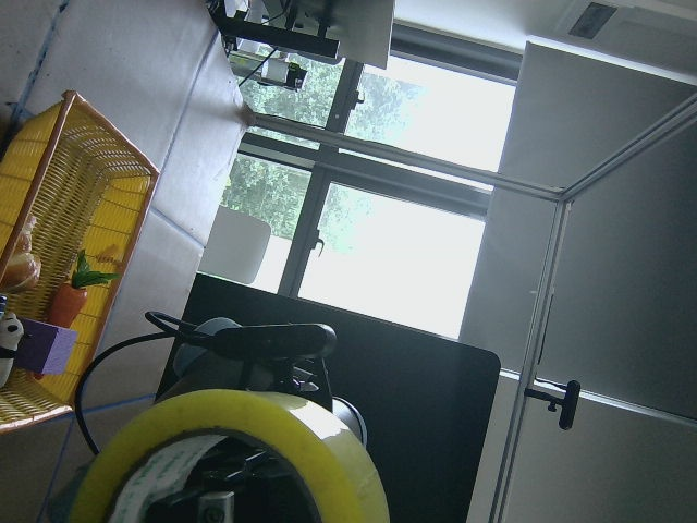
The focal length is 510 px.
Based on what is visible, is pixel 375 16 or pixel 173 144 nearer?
pixel 173 144

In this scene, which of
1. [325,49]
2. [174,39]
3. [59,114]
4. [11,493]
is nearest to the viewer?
[59,114]

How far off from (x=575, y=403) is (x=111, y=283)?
102.2 centimetres

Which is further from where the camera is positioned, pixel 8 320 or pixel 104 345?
pixel 104 345

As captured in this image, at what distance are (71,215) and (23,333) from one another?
199 millimetres

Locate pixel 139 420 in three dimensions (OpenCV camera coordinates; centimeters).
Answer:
(-7.8, 5.8, 18.9)

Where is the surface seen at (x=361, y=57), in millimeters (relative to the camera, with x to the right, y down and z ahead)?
(32, -548, 1340)

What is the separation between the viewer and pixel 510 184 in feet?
4.34

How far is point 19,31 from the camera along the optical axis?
54.7cm

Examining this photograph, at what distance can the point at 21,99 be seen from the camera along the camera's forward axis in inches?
22.80

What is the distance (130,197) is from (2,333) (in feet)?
0.99

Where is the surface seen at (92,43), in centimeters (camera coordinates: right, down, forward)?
(-34.5, -29.7, 67.8)

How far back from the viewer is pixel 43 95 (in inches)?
24.14

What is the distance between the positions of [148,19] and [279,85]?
0.67 metres

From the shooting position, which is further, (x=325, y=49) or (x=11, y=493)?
(x=325, y=49)

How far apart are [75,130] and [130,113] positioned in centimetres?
19.4

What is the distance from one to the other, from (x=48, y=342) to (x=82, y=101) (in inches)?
11.94

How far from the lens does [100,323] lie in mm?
780

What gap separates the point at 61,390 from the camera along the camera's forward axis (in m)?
0.74

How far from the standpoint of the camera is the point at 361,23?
1183mm

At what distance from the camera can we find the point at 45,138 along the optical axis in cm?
55.4

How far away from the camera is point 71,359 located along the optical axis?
0.75m

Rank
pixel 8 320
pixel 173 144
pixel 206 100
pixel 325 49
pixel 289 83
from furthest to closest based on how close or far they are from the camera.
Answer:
pixel 289 83 → pixel 325 49 → pixel 206 100 → pixel 173 144 → pixel 8 320
